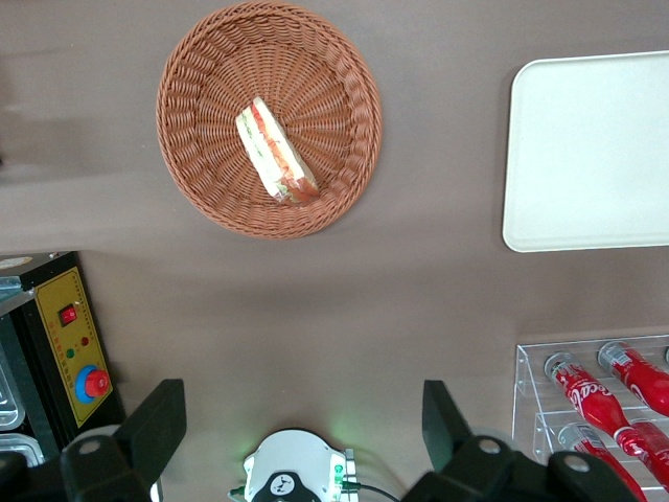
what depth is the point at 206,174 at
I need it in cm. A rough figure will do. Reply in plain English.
Roughly 58 cm from the viewpoint.
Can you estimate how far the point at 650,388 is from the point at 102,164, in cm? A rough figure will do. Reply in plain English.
Best guess: 84 cm.
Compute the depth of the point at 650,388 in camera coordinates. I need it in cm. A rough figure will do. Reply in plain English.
55 cm from the camera.
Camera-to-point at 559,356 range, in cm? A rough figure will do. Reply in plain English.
It's roughly 66 cm from the lens.
